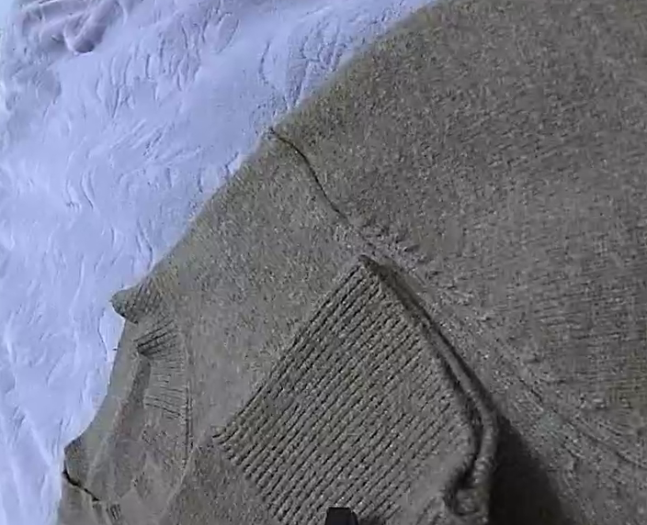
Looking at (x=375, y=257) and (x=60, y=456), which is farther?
(x=60, y=456)

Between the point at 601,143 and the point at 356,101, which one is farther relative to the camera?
the point at 356,101

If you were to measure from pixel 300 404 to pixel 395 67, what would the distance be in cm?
9.3

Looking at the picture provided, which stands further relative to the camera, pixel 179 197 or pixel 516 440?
pixel 179 197

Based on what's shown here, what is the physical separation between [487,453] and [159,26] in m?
0.364

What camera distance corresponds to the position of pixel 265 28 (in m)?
0.248

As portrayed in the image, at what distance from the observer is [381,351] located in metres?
0.126

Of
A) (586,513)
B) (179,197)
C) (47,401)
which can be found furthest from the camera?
(47,401)

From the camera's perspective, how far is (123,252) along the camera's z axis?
0.341m

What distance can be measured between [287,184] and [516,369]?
0.324 ft

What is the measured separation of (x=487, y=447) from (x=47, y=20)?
2.442ft

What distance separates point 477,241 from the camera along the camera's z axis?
0.401 ft

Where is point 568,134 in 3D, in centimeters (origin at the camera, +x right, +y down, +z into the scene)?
(5.0, -2.9, 10.9)

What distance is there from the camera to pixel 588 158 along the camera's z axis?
10.5 centimetres

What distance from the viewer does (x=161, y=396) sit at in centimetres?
22.8

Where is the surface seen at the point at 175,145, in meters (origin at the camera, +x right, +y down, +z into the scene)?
(-0.081, -0.067, 0.302)

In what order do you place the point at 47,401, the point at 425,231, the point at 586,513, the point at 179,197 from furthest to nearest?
the point at 47,401 > the point at 179,197 > the point at 425,231 > the point at 586,513

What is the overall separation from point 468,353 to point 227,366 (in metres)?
0.097

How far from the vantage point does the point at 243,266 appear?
0.189 meters

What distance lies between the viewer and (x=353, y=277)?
0.453ft

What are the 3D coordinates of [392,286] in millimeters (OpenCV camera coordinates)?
(16, 6, 132)

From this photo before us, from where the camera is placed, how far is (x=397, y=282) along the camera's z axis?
134 mm

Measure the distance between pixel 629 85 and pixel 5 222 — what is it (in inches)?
27.63
